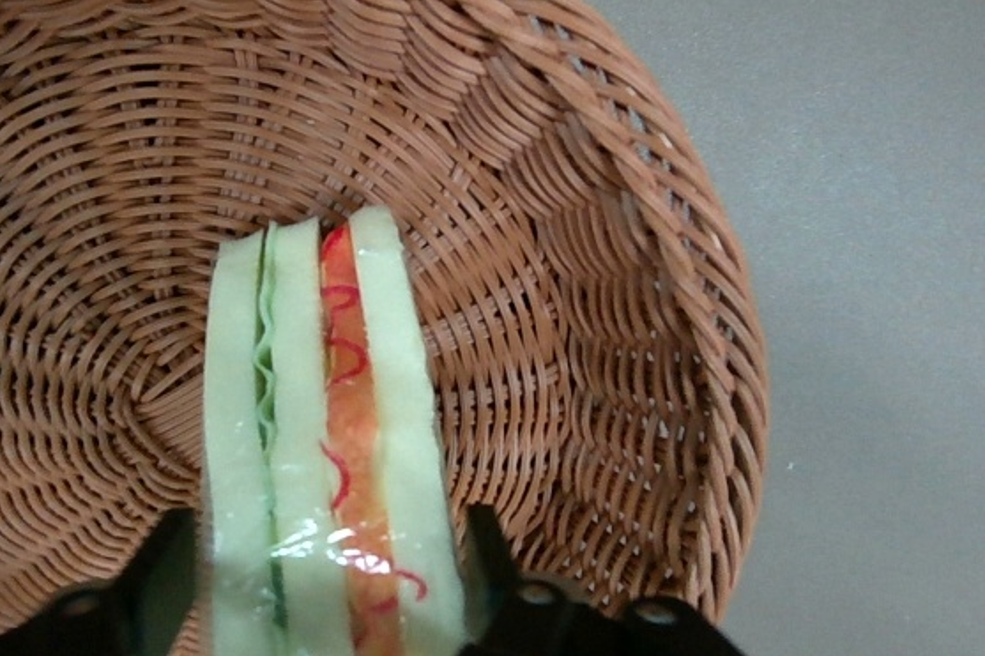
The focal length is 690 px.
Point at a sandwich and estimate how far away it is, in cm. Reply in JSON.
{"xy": [322, 395], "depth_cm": 14.5}
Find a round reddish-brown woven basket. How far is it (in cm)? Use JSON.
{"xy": [66, 96], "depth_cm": 18.0}
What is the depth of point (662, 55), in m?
0.20
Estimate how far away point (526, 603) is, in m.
0.11
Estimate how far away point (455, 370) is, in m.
0.20
